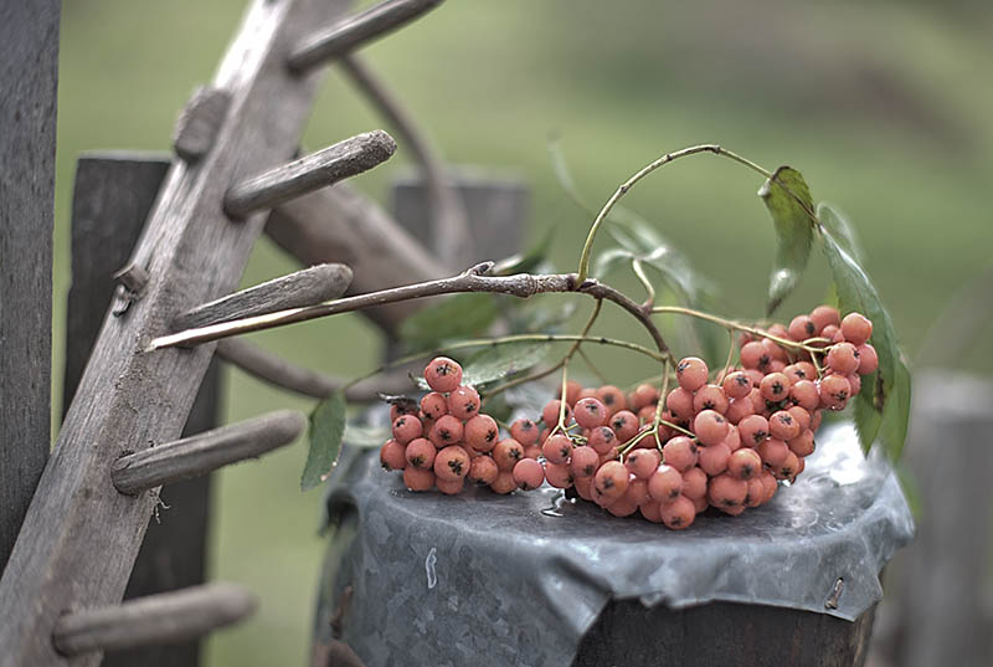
Does the serrated leaf seen at x=885, y=348 lie beyond 74 centimetres of the camera? -> No.
Quick one: depth of the rowan berry cluster? Roughly is fine. Say it as you would aloud. -> Thirty-six centimetres.
Under 60 centimetres from the camera, the berry stem seen at x=641, y=176? -> Yes.
What distance separates pixel x=77, y=462 from the berry stem seen at x=641, y=176? Roughly is fine. Say it as you would aloud. -> Seventeen centimetres.
How far is the thin branch seen at x=421, y=292 from me, looking through this camera? Roughly is fine. Say it as you would aloud. -> Thirty-five centimetres.
